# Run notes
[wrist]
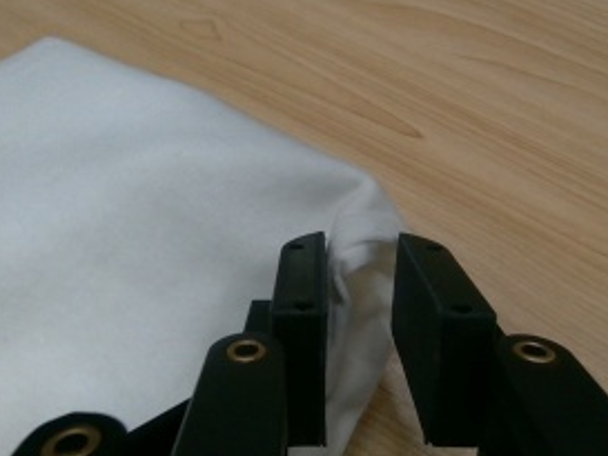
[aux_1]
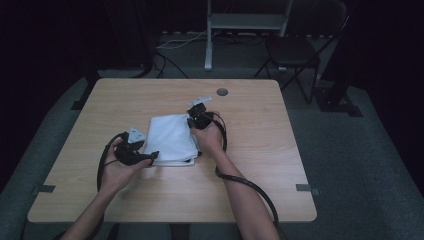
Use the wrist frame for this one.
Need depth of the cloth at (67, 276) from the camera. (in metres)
~0.114 m
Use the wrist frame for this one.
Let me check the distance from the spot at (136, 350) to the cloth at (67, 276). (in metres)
~0.028 m
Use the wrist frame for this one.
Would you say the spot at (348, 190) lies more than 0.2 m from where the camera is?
No
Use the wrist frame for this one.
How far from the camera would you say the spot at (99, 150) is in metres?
~0.136 m
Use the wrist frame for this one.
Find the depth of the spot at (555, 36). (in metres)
~0.195 m
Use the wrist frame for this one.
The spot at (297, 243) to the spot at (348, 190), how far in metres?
~0.029 m
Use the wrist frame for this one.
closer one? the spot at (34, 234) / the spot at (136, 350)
The spot at (136, 350)
